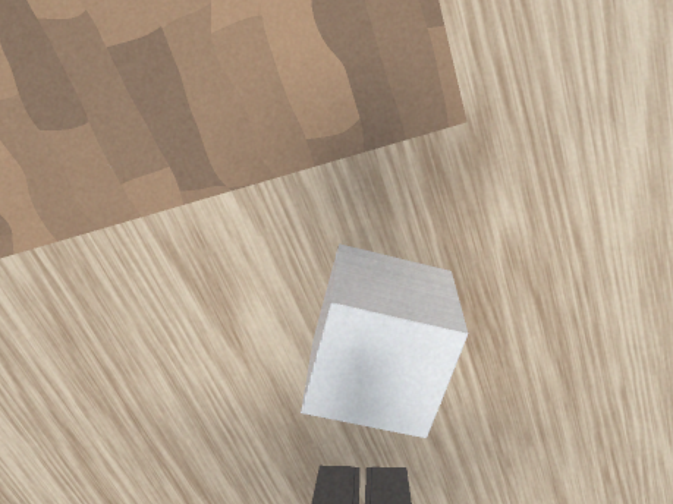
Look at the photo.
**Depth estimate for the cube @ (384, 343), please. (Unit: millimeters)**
Maybe 199mm.

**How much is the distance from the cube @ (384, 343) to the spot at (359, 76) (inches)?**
Best guess: 3.8in.

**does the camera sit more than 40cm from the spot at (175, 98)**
No.

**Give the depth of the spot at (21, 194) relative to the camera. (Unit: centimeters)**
23.6cm, roughly.

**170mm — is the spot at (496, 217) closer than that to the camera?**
No.

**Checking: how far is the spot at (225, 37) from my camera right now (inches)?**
I'd say 8.1in.

